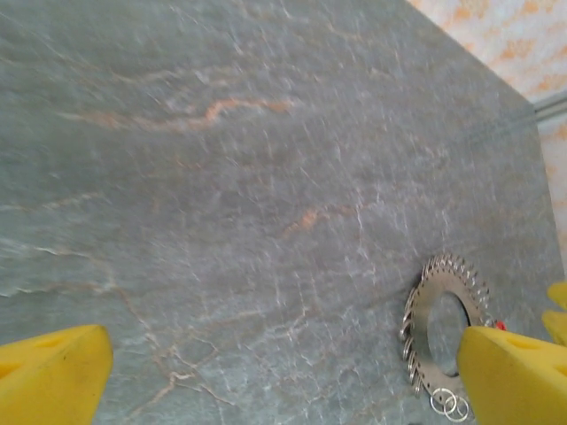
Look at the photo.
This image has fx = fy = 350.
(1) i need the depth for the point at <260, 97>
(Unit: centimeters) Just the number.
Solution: 29
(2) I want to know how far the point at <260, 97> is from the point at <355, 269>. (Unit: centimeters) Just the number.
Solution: 17
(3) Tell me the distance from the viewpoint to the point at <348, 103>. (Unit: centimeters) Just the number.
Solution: 35
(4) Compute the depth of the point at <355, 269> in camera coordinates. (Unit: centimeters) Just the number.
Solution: 31
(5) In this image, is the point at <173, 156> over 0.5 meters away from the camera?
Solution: nope
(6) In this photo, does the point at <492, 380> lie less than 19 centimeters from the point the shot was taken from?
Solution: yep
